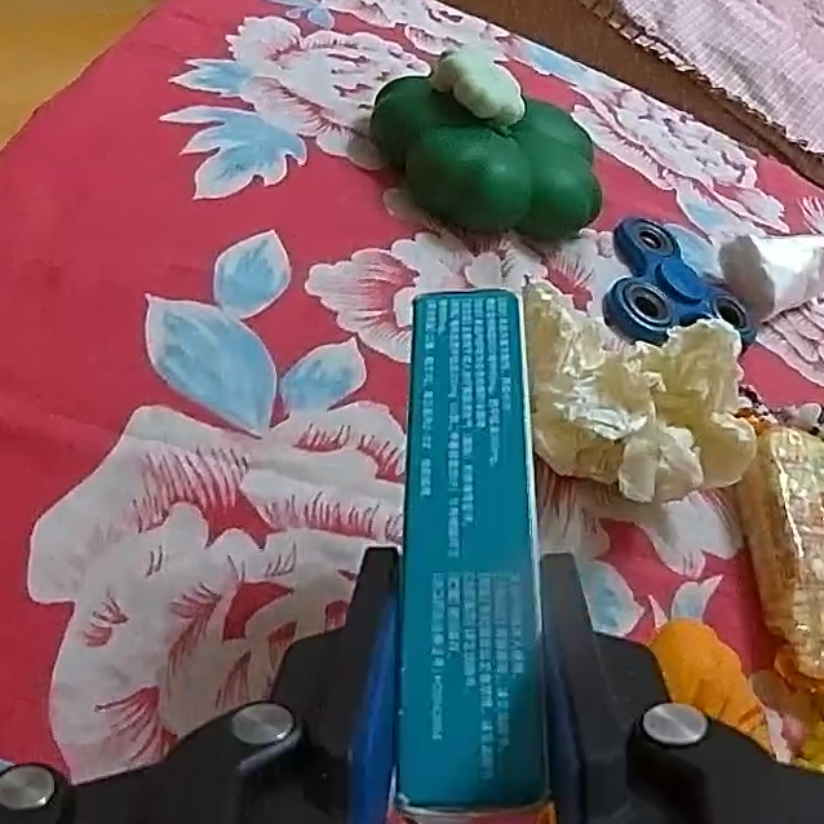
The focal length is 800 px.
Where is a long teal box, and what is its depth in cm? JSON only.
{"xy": [465, 499], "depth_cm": 11.4}
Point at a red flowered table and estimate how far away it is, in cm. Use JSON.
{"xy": [0, 421], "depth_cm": 17.0}
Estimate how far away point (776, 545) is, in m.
0.230
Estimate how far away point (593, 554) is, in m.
0.219
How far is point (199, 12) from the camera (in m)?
0.319
